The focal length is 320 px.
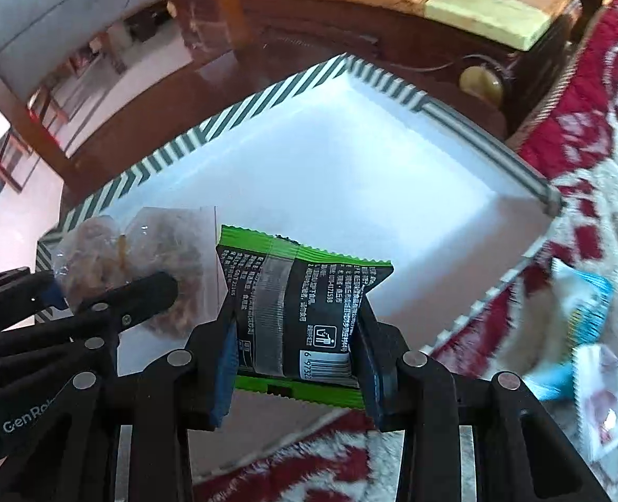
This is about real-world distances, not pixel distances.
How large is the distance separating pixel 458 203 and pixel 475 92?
356 mm

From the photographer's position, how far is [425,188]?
0.203 meters

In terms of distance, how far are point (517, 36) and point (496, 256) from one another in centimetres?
33.5

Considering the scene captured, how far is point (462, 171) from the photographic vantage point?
0.201m

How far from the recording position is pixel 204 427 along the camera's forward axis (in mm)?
66

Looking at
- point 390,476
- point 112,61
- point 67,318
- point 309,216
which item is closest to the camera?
point 67,318

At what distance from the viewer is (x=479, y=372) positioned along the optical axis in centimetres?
15.0

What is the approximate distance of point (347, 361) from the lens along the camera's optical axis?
9.5 cm

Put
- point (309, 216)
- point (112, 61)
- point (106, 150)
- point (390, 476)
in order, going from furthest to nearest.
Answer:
1. point (112, 61)
2. point (106, 150)
3. point (309, 216)
4. point (390, 476)

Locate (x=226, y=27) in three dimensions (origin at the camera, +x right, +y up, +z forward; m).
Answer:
(-0.114, 0.313, 0.364)

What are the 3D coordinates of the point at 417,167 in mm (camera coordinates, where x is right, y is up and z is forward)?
(77, 57, 212)

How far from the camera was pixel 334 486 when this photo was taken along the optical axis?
141mm

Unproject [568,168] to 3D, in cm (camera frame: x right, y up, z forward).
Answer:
(22.1, 6.3, 20.1)

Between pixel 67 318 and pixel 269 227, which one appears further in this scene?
pixel 269 227

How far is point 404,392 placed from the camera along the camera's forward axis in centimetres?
7.3

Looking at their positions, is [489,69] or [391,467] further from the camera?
[489,69]

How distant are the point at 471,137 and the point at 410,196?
0.059 meters

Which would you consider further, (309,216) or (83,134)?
(83,134)

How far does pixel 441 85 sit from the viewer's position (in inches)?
10.11

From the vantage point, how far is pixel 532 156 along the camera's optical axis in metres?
0.225

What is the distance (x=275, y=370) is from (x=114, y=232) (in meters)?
0.109

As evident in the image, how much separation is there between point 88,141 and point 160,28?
2237mm

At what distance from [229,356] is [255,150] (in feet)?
0.656
